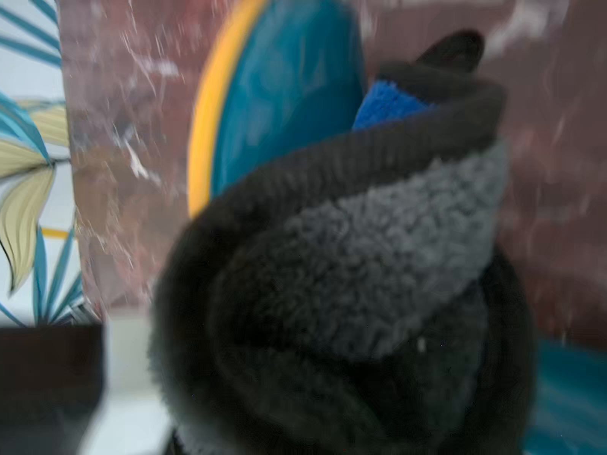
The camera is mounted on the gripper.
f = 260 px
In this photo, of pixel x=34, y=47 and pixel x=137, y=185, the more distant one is pixel x=34, y=47.
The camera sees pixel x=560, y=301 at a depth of 0.10 m.
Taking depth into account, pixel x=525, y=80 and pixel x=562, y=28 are 0.02 m apart.
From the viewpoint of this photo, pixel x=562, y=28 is 0.09 m away.
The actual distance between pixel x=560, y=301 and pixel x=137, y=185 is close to 0.37 m.
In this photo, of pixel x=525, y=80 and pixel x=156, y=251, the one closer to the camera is pixel x=525, y=80.
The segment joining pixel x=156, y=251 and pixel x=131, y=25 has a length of 0.22 m.
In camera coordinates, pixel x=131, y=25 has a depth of 0.27 m.
